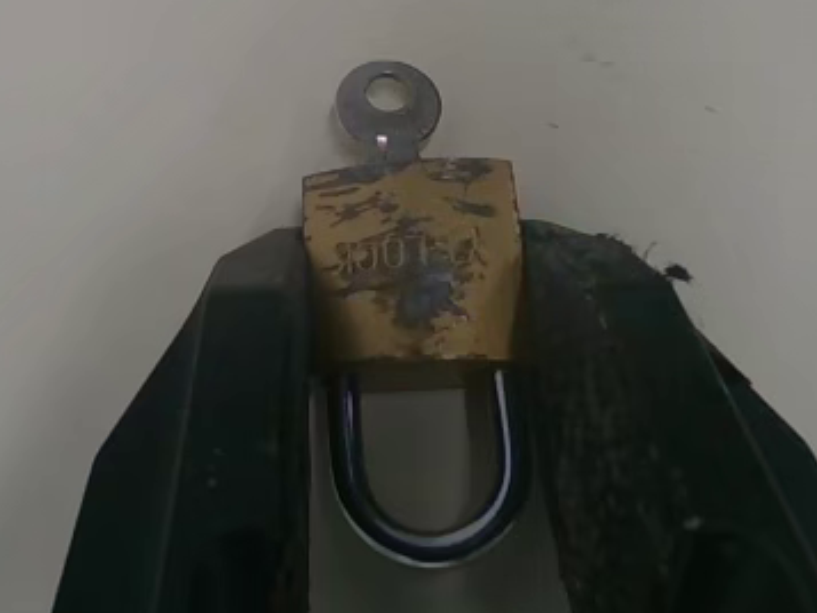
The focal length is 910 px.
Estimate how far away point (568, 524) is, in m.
0.08
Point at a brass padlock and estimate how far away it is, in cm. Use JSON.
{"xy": [408, 259], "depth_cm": 9.0}
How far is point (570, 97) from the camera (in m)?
0.11
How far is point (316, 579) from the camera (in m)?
0.09
